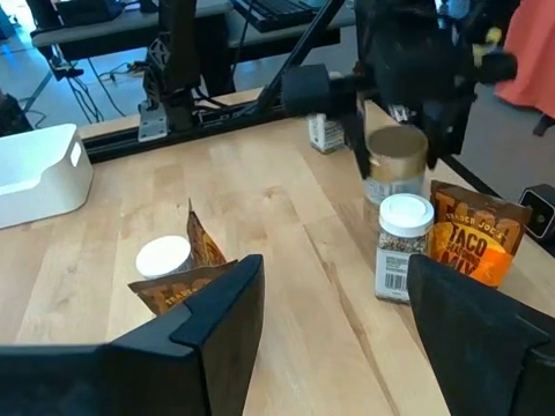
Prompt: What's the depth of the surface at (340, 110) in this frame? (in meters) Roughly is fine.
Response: Close to 0.31 m.

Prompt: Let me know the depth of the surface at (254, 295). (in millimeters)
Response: It's 93 mm away.

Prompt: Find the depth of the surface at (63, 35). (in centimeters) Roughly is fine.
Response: Roughly 89 cm from the viewpoint.

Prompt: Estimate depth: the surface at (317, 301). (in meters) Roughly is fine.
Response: Looks like 0.38 m.

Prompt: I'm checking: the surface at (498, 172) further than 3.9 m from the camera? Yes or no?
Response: no

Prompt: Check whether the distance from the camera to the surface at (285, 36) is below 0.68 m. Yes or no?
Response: no

